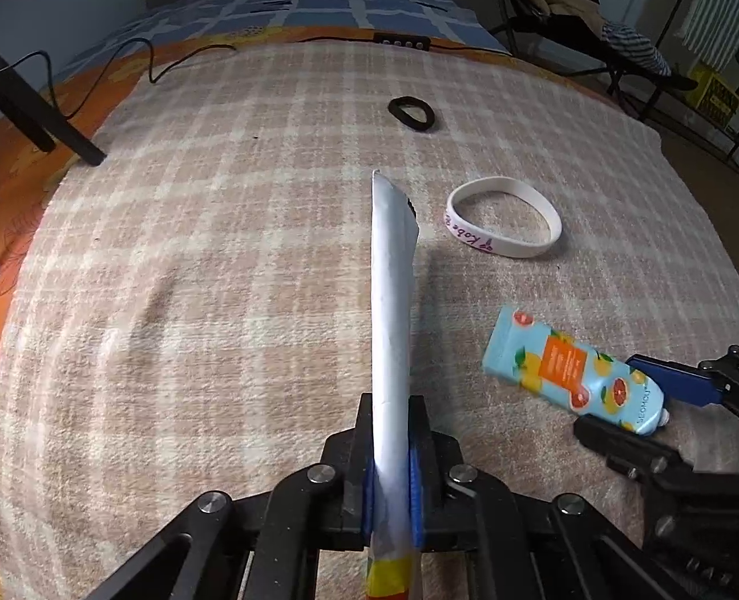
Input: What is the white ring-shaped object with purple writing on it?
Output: A white wristband
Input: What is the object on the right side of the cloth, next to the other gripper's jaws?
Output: A light blue squeeze tube
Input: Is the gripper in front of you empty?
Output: No, it is holding a long, thin white item.
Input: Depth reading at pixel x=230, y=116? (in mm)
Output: The camera is 226 mm from pixel x=230, y=116.
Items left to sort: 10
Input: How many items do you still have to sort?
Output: I still have 10 items to sort.
